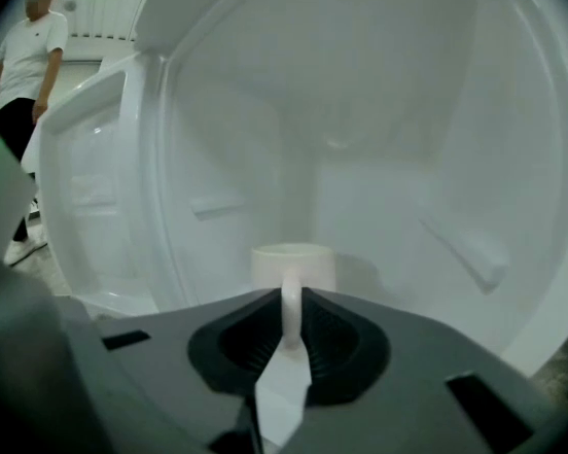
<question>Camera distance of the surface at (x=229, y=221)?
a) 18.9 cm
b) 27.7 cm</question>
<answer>a)</answer>
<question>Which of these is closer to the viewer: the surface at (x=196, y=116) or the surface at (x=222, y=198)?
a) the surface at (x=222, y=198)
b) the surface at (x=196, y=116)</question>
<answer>b)</answer>
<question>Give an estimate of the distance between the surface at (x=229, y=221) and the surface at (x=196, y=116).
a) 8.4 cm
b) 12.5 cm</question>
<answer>b)</answer>
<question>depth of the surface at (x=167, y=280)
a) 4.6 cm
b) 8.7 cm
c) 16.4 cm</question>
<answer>c)</answer>
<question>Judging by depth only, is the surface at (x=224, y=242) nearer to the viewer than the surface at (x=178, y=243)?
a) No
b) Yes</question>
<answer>a)</answer>
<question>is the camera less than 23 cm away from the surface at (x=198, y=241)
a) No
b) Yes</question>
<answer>b)</answer>
